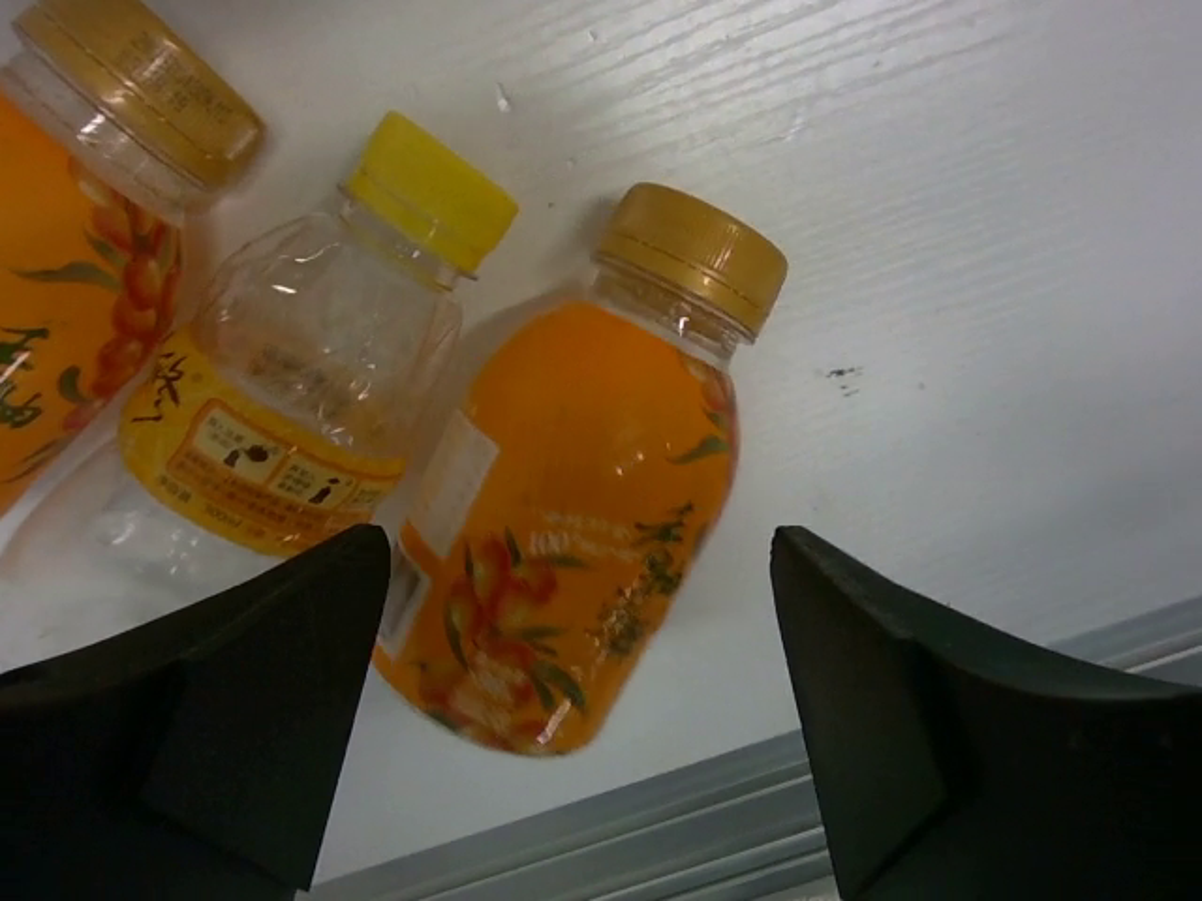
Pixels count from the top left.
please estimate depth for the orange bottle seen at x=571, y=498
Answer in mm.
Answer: 134
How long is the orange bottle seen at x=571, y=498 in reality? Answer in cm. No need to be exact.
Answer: 11
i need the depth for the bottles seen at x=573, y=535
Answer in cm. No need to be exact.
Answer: 13
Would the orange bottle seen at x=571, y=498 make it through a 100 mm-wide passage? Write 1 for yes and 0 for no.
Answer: 1
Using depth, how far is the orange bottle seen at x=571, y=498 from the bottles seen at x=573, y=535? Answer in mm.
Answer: 7
